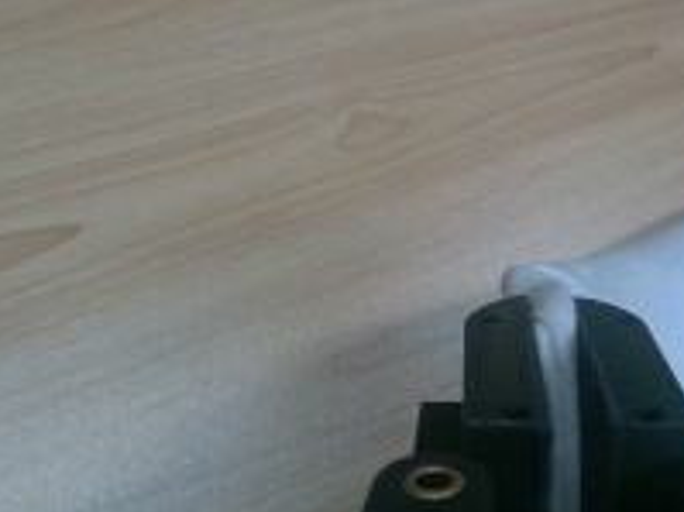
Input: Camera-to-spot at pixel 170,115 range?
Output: Around 19.4 cm.
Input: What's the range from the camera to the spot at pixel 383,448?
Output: 15.1 cm from the camera.
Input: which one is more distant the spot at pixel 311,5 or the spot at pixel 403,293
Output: The spot at pixel 311,5 is the more distant one.
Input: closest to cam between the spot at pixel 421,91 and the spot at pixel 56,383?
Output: It's the spot at pixel 56,383.
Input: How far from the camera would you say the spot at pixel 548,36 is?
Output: Estimated at 22.7 cm.
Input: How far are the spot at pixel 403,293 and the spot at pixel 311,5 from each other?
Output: Best guess: 9.8 cm.
